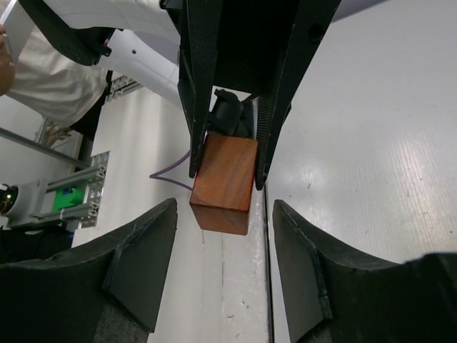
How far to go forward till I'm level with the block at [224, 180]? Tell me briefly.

Roughly 0.5 centimetres ahead of the tips.

